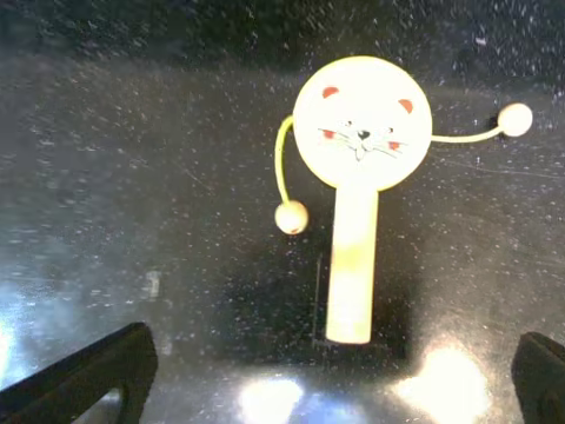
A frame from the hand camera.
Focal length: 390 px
Q1. Work out how long the wooden handle is. Use a full sentence.
A1. From one end to the other, the wooden handle is roughly 0.055m.

Q2. Determine the physical width of the wooden handle. Use a full sentence.
A2. To fit around the wooden handle, the fingers should spread 0.015m.

